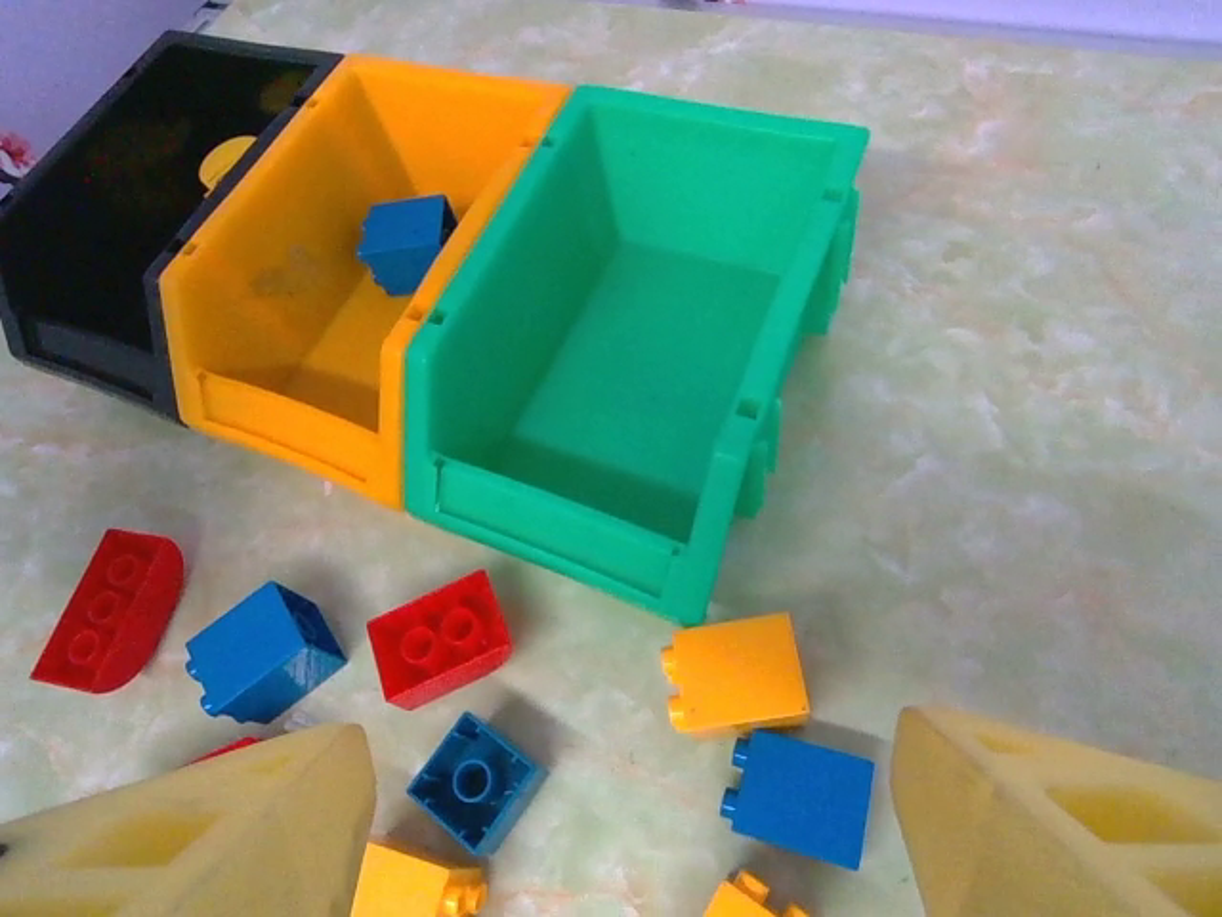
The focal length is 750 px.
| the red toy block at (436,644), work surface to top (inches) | 0.9 |
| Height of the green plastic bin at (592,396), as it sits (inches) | 3.1 |
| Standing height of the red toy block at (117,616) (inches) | 0.9 |
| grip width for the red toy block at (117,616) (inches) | 1.5 |
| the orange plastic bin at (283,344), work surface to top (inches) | 3.1 |
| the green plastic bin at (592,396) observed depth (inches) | 12.7 |
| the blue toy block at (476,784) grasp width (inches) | 1.4 |
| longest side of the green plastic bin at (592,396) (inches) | 7.2 |
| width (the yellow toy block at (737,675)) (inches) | 1.6 |
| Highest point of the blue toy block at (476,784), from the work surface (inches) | 0.9 |
